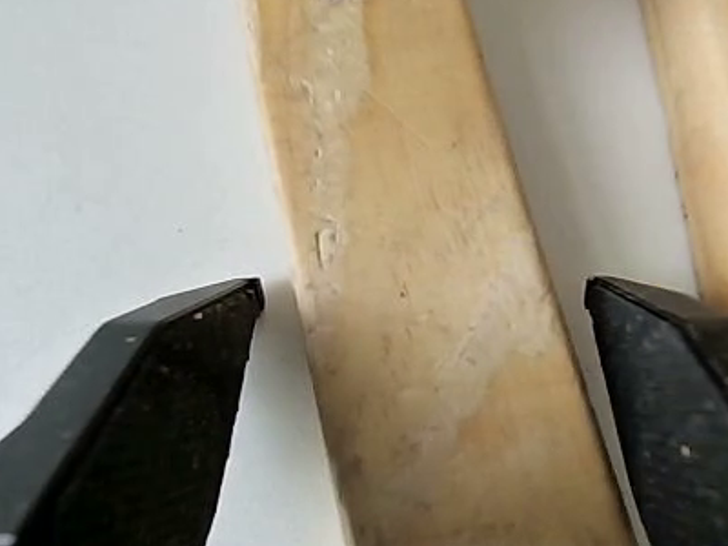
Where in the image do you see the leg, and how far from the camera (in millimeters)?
(412,312), 82 millimeters

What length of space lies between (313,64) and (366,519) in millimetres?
70

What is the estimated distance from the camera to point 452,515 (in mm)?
77

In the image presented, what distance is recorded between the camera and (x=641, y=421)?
0.255 feet

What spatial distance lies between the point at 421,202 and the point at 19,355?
0.251 feet

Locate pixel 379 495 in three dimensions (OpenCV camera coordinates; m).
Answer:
(0.002, 0.031, 0.079)

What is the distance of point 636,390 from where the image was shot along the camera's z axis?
0.079 meters

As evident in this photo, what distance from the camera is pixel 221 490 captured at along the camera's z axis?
9.3 centimetres

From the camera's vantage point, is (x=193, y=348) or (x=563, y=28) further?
(x=563, y=28)

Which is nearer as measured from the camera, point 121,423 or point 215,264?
point 121,423

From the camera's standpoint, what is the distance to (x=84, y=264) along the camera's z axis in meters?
0.106

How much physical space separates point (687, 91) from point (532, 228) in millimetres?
53

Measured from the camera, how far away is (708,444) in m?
0.059

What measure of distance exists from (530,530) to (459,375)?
0.076 feet

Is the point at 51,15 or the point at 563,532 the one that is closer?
the point at 563,532

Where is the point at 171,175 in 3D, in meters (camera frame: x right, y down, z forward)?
(-0.036, -0.019, 0.108)

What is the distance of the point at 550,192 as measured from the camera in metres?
0.110

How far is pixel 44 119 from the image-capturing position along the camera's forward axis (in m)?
0.110
